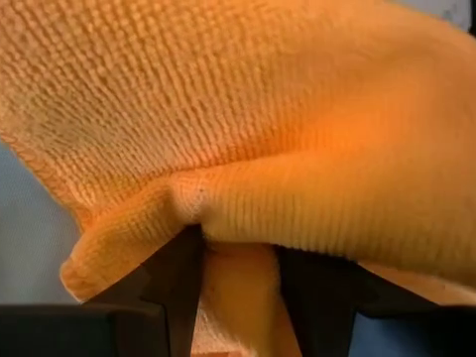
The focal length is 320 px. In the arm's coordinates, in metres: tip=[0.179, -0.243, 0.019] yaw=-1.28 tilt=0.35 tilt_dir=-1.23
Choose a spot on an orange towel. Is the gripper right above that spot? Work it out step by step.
Orange towel: at (186, 198)
Going straight down, the gripper lands at: (239, 237)
Gap right in the picture ~ -0.020 m
Gap up in the picture ~ 0.020 m
Picture right, in the arm's axes = (cos(yaw), sin(yaw)) = (cos(-1.28), sin(-1.28)) = (0.287, -0.958)
Picture up, in the arm's axes = (-sin(yaw), cos(yaw)) = (0.958, 0.287)
Move = gap right * picture right + gap up * picture up = -0.020 * (0.287, -0.958) + 0.020 * (0.958, 0.287) = (0.013, 0.025) m
Target = tip + move = (0.179, -0.243) + (0.013, 0.025) = (0.192, -0.218) m
Distance to move = sqrt(0.013**2 + 0.025**2) = 0.028 m
Lined up (within 0.02 m)? 0.028 >= 0.02, so no
